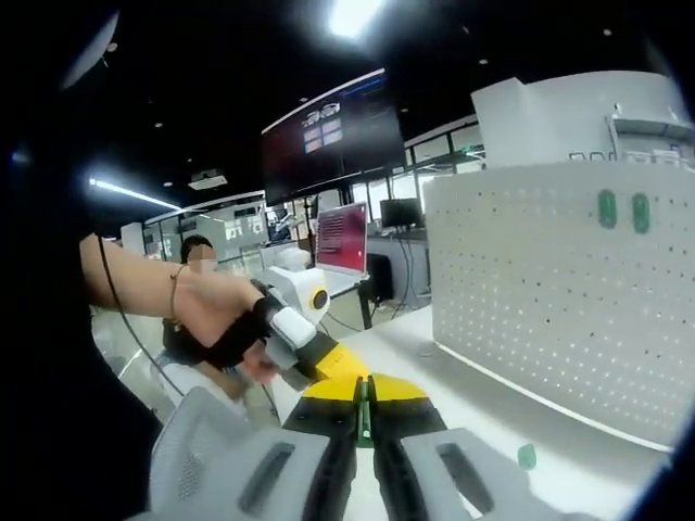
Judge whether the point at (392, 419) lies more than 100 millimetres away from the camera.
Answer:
no
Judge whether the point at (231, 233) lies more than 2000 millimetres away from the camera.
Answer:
yes
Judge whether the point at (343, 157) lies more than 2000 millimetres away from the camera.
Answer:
no
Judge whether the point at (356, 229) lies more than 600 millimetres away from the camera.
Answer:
yes
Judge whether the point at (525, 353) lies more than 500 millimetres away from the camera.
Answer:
no
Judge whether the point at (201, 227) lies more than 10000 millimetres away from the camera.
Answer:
no
